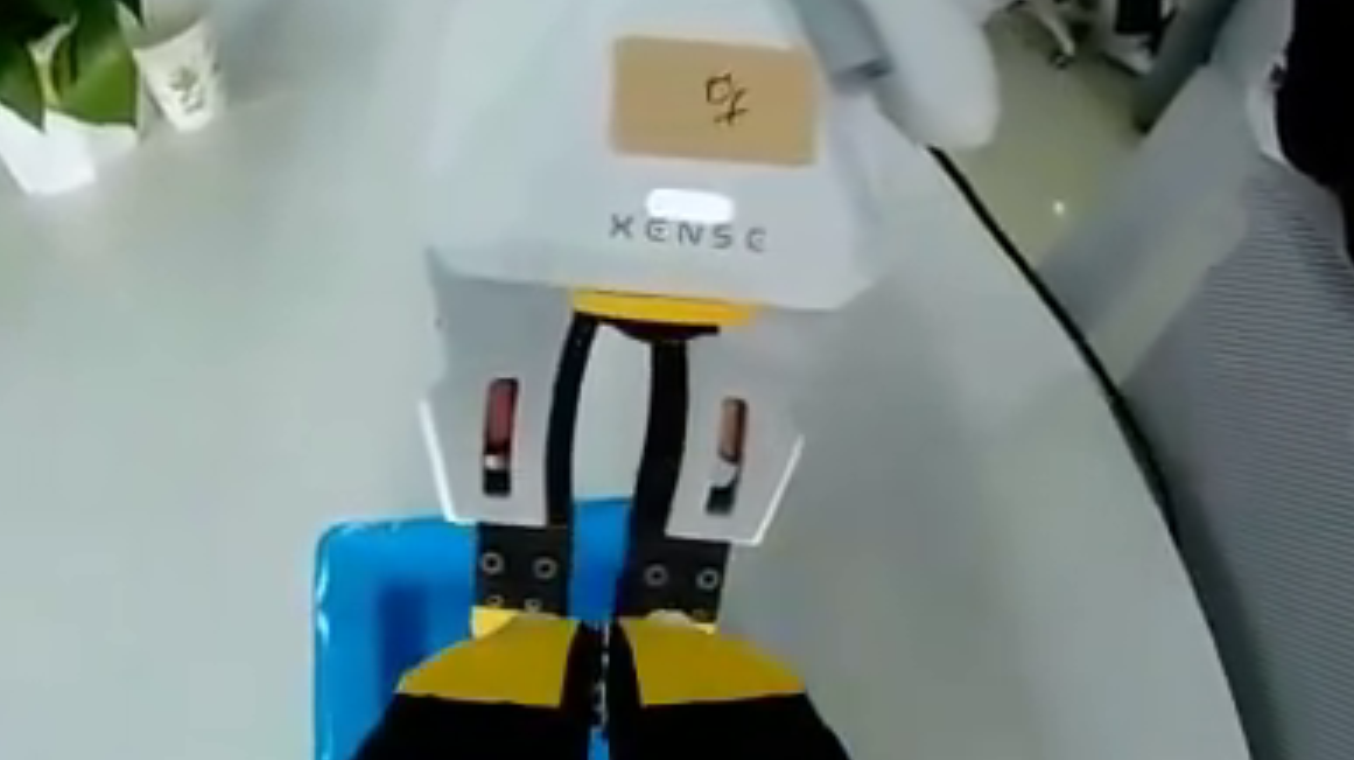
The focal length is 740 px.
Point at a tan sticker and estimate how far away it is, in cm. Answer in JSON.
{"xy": [694, 99], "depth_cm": 8.5}
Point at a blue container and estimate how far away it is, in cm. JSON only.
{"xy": [390, 579], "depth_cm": 26.0}
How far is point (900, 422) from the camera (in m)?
0.311
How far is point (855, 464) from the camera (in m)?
0.300
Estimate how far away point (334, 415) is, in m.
0.326
